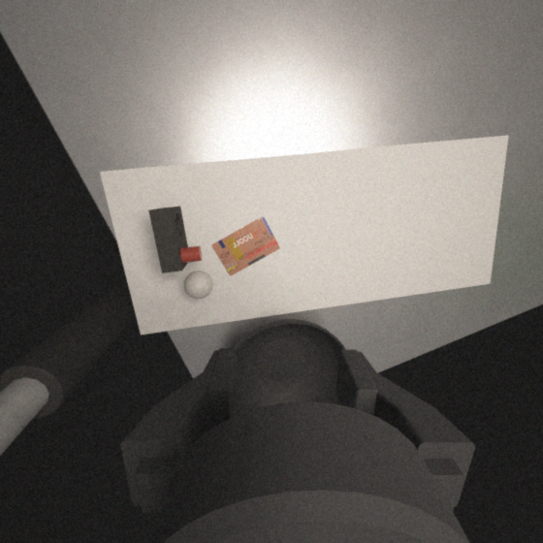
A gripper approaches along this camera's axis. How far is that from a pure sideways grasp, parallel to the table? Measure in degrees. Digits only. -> 73
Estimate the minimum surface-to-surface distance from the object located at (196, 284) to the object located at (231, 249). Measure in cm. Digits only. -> 2.5
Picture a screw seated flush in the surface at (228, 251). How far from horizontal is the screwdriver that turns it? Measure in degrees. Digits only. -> 90
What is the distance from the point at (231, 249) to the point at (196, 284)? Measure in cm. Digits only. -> 7.2
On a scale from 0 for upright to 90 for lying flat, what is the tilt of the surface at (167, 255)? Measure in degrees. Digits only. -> 90
